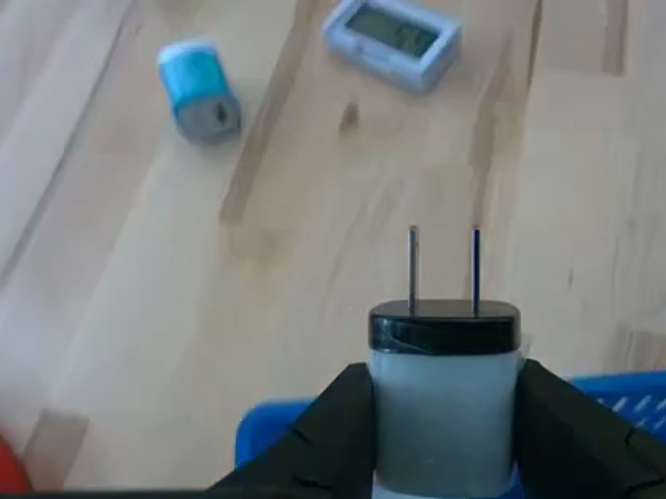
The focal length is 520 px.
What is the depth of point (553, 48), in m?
0.25
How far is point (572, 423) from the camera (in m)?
0.08
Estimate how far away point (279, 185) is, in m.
0.24
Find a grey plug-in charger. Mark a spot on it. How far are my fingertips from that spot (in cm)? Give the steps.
Where the fingertips would meet: pixel (447, 381), depth ≈ 11.0 cm
Grey plug-in charger: pixel (443, 340), depth ≈ 8.7 cm
Ahead = object depth − fingertip depth = 8.7 − 11.0 = -2.3 cm
Right of the fingertips ≈ -0.3 cm
Down from the fingertips ≈ -1.1 cm
Straight-line distance = √(ahead² + right² + down²) = √((-2.3)² + (-0.3)² + (-1.1)²) = 2.6 cm
